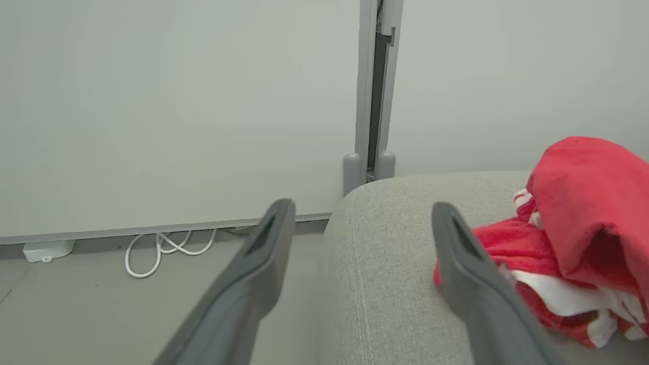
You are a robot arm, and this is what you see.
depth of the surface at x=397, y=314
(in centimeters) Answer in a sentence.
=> The picture puts the surface at x=397, y=314 at a depth of 29.1cm.
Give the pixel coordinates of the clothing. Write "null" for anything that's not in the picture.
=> x=615, y=224
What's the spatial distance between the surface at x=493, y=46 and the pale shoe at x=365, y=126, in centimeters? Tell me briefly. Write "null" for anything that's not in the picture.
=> null
